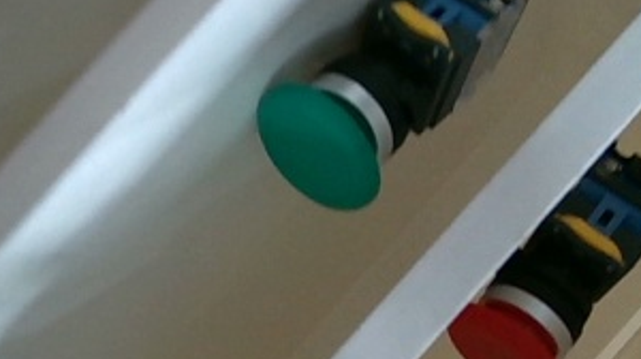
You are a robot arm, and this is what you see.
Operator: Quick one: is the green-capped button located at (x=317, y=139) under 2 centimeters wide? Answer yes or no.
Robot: no
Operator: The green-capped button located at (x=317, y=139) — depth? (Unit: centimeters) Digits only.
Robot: 20.3
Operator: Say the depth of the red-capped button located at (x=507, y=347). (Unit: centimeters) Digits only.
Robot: 24.3
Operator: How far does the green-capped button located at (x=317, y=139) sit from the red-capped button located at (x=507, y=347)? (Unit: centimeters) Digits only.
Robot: 9.2
